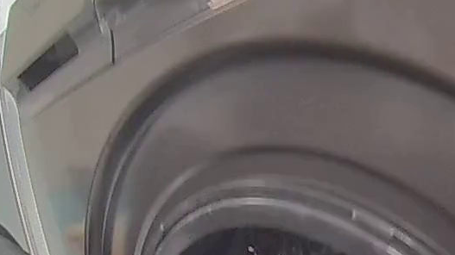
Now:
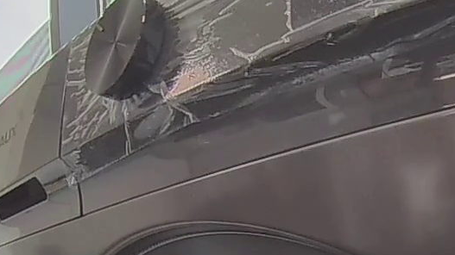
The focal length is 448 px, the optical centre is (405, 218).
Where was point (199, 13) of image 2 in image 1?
out of view
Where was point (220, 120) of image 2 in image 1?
out of view
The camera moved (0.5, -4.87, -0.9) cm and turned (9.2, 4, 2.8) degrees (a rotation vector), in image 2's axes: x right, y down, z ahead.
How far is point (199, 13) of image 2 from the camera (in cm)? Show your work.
Match in image 1: out of view, so can't triangulate
Depth ~ 19.7 cm
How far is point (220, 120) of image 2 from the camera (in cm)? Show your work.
Match in image 1: out of view, so can't triangulate
Depth ~ 19.7 cm
